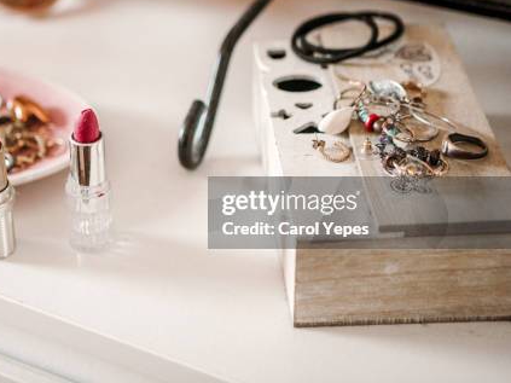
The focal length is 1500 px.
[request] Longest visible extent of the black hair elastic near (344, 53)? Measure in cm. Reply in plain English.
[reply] I make the black hair elastic near (344, 53) about 6.3 centimeters.
